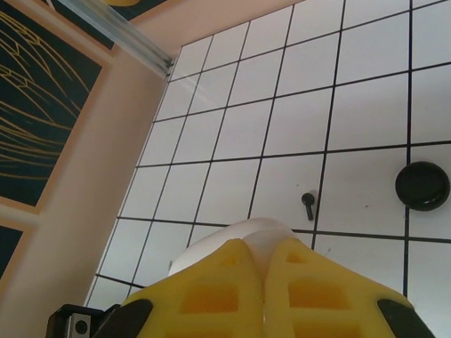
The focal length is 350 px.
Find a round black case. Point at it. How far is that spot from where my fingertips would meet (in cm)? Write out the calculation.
Where the fingertips would meet: pixel (263, 263), depth ≈ 9.3 cm
Round black case: pixel (423, 186), depth ≈ 33.4 cm
Ahead = object depth - fingertip depth = 33.4 - 9.3 = 24.1 cm
Right of the fingertips ≈ 15.8 cm
Down from the fingertips ≈ 1.6 cm
Straight-line distance = √(ahead² + right² + down²) = √(24.1² + 15.8² + 1.6²) = 28.9 cm
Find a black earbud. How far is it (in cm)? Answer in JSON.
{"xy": [308, 203], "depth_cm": 41.4}
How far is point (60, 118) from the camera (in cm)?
66.1
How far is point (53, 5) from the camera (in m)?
0.677
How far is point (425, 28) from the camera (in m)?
0.438
